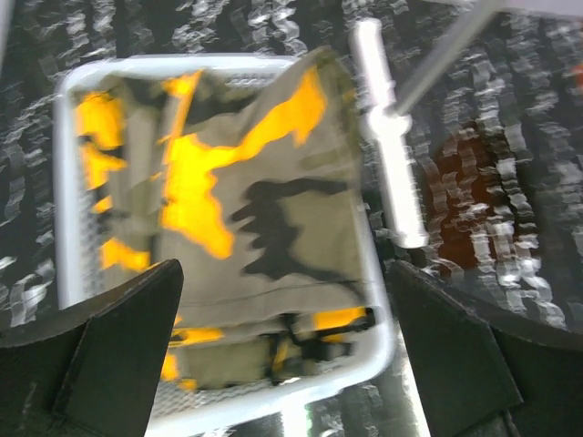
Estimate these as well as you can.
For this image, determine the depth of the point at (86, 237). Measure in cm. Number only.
30.5
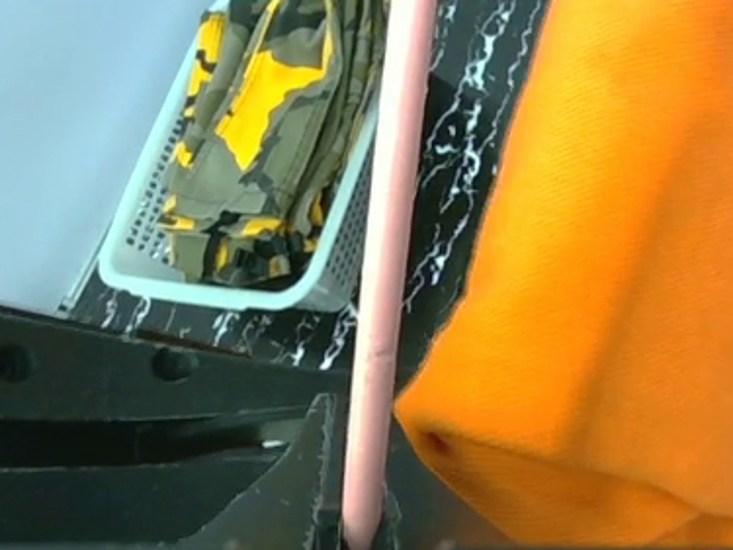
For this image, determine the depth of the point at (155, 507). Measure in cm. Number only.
15.0
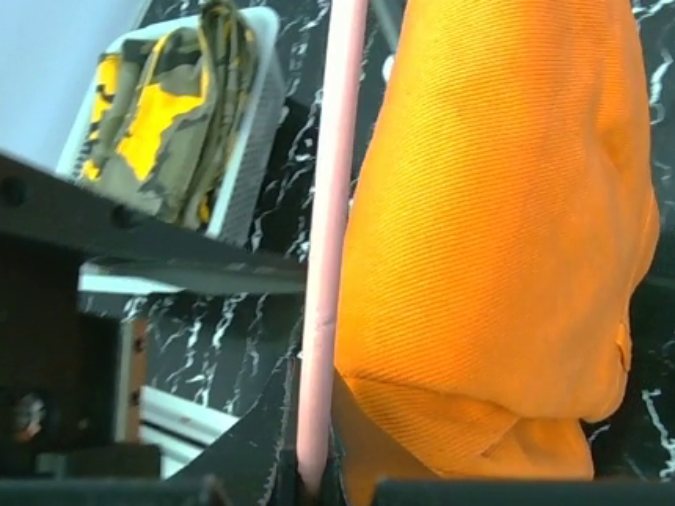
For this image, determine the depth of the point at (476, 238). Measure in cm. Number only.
16.9
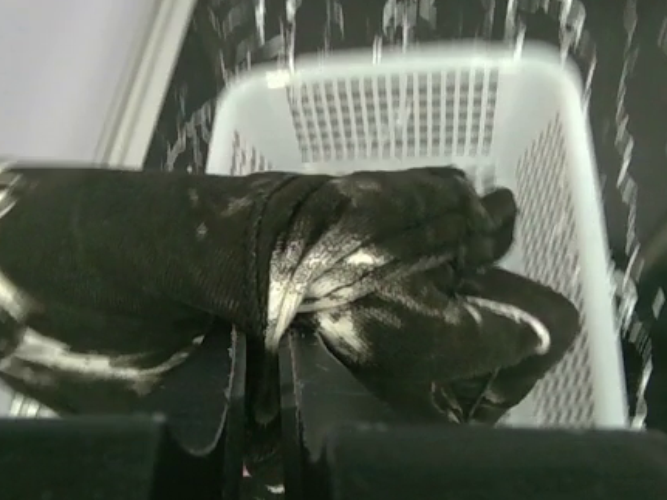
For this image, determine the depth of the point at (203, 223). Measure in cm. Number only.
12.0
